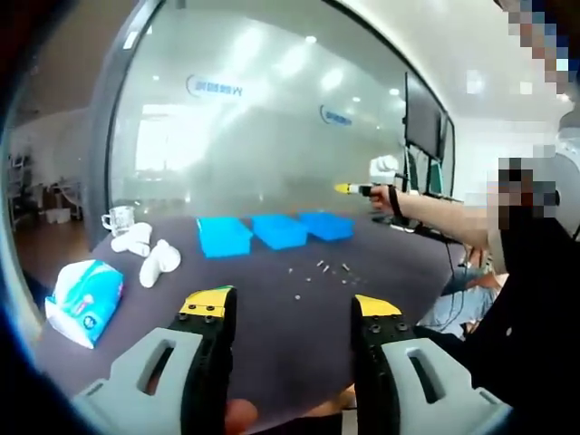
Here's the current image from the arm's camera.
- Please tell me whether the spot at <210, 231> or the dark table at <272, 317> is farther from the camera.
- the spot at <210, 231>
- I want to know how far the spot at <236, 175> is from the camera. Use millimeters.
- approximately 736 mm
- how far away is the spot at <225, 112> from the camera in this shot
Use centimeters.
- approximately 65 cm
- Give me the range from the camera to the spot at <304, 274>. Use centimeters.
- approximately 38 cm
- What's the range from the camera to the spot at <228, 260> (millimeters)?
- approximately 397 mm
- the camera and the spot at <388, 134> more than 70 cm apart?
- yes
